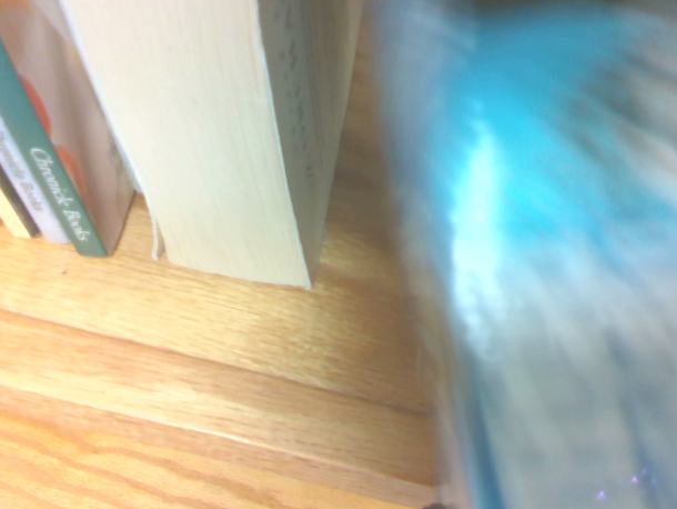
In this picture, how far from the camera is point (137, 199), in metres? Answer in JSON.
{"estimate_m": 0.189}
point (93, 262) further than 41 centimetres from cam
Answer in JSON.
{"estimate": false}
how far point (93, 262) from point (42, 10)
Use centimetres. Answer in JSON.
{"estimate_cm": 6.5}
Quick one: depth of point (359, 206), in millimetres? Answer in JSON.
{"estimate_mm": 201}
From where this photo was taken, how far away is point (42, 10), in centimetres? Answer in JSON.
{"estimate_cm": 13.7}
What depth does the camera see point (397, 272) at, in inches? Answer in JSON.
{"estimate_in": 7.5}
